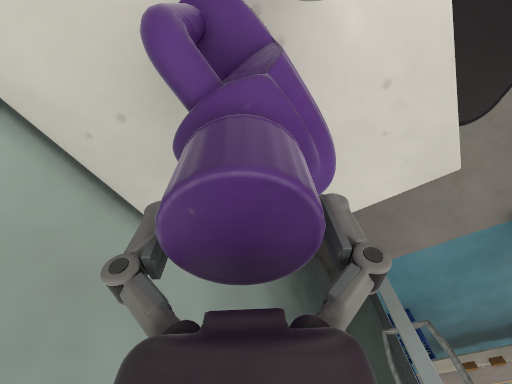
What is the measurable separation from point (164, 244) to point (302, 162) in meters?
0.06

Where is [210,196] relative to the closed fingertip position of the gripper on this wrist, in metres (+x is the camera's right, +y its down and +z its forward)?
(-0.009, -0.007, -0.053)

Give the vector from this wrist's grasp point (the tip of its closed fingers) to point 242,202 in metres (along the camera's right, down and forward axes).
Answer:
(0.000, -0.005, -0.051)

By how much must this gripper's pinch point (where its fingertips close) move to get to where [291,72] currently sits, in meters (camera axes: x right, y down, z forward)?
(0.024, -0.073, 0.008)

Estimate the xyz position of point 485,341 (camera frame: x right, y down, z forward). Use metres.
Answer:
(3.096, 2.017, 3.166)

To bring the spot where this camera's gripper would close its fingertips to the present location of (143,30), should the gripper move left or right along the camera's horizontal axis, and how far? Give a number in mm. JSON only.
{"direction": "left", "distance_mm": 48}

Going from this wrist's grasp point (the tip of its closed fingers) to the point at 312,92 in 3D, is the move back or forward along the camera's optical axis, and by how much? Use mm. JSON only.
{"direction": "forward", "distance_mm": 207}

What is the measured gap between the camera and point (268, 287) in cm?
84.7

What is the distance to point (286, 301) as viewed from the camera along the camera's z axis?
940 millimetres

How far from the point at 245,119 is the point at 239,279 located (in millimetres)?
62

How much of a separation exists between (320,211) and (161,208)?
4.8cm

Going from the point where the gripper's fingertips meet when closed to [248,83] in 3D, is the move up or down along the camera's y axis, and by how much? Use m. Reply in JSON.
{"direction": "up", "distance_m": 0.056}

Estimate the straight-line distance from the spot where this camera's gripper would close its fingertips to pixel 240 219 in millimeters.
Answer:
47

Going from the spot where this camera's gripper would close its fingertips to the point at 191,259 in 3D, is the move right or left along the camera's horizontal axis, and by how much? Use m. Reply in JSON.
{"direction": "left", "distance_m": 0.019}

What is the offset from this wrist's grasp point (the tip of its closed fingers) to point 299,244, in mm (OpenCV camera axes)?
(19, 10, -39)

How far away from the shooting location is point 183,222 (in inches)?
2.86

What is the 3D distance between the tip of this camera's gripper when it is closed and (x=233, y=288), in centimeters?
58.7

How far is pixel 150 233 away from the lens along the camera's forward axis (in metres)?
0.10

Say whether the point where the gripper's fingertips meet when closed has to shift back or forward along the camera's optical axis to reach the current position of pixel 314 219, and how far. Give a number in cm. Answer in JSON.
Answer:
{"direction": "back", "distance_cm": 4.6}

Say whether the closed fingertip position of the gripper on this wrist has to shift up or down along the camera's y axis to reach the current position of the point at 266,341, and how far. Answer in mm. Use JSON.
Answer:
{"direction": "down", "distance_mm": 26}
